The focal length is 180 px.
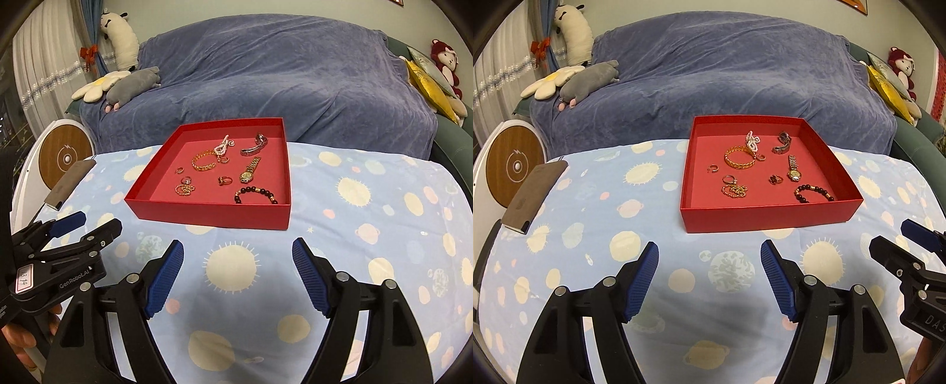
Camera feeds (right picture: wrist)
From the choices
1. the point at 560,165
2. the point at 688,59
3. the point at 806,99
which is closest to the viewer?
the point at 560,165

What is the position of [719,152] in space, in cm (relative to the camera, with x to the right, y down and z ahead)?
(1.8, -8.8, 34.0)

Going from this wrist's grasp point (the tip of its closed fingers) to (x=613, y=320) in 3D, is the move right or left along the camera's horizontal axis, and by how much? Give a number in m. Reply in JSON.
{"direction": "left", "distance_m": 0.035}

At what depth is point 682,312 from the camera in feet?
0.529

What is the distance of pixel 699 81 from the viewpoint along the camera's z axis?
707 mm

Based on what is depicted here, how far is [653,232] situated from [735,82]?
0.748 meters

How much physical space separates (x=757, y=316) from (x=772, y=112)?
29.72 inches

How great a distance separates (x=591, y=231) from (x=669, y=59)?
1112mm

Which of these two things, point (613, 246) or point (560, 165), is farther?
point (560, 165)

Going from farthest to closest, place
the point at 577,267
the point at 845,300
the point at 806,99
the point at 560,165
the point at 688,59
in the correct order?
the point at 688,59 → the point at 806,99 → the point at 560,165 → the point at 577,267 → the point at 845,300

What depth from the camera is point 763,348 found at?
0.131 meters

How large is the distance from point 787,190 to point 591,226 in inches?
12.09

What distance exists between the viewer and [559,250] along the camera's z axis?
0.202 metres

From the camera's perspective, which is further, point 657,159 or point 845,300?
point 657,159

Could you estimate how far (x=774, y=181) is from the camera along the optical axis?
0.905 ft

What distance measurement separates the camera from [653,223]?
237 mm

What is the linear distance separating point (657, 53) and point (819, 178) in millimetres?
1204

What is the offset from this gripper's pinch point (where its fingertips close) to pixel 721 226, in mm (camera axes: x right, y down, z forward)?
(13, -1, 84)

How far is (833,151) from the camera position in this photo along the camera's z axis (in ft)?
1.134

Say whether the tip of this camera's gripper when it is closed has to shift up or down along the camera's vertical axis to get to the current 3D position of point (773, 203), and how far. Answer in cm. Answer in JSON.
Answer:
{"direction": "up", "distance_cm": 2.7}

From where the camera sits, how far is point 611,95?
2.305ft

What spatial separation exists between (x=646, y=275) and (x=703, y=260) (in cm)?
11.6

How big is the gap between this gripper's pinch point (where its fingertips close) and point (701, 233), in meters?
0.095

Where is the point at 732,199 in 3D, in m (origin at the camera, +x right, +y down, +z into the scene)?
(0.031, 0.001, 0.262)

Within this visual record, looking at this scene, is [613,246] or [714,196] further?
[714,196]

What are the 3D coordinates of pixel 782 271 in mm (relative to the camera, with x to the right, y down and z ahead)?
(36, 36, 81)

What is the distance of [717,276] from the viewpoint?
0.188m
